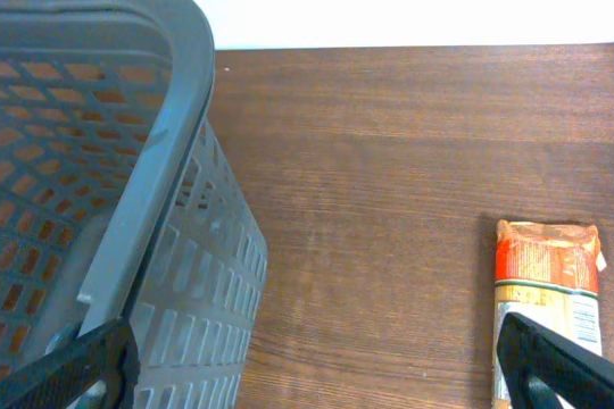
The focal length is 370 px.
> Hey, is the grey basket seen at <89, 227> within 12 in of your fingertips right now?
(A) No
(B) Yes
A
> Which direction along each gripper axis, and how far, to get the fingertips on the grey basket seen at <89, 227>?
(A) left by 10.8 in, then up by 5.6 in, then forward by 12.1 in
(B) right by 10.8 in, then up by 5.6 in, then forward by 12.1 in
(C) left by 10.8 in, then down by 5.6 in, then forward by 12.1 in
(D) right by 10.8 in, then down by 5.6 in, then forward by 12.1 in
C
